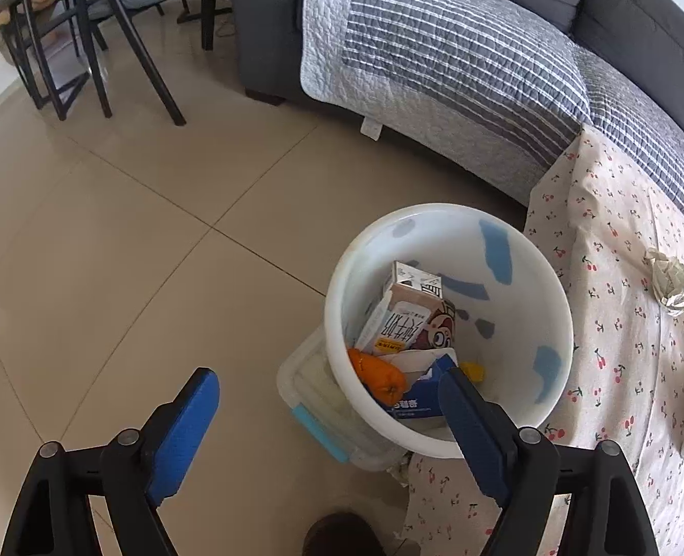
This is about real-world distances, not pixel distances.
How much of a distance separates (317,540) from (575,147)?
0.64m

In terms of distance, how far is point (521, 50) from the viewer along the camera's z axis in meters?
0.33

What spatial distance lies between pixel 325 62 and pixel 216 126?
0.34 meters

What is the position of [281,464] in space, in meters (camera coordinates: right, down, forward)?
(-0.089, 0.276, 0.401)

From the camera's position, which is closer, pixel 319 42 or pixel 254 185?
pixel 319 42

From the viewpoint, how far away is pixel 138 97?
75.6 cm

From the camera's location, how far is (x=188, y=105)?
2.402ft

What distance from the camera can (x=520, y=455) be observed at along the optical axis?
61 mm

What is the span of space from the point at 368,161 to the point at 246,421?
56.7 cm

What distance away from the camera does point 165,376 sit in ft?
1.43

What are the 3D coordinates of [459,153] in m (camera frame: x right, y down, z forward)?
(0.226, -0.238, 0.539)

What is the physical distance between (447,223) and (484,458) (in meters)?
0.20

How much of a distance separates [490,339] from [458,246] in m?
0.11

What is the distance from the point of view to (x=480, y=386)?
301 mm

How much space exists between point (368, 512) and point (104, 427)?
0.46m

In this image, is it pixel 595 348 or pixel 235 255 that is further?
pixel 235 255

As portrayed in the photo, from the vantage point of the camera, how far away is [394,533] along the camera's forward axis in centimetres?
36.3

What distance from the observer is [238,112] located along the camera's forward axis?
719 millimetres

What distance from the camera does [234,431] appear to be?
41.5 cm

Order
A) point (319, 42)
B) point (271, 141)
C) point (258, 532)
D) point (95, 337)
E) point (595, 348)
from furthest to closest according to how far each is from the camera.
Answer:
point (271, 141), point (319, 42), point (95, 337), point (258, 532), point (595, 348)

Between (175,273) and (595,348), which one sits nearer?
(595,348)

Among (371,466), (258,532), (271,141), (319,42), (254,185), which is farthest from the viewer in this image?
(271,141)

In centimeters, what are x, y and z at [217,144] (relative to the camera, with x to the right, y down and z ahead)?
(-29.3, -32.1, 66.0)
